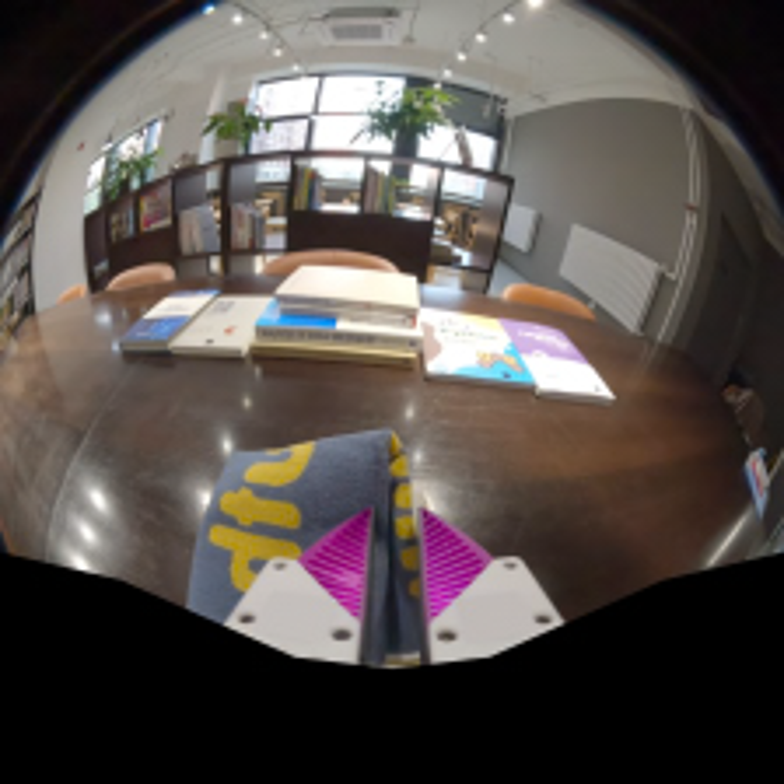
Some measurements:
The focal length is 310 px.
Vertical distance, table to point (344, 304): 7.4 cm.
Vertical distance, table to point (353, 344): 2.7 cm.
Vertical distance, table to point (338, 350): 2.0 cm.
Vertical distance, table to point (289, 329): 4.5 cm.
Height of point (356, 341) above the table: 3.2 cm.
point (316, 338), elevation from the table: 3.3 cm.
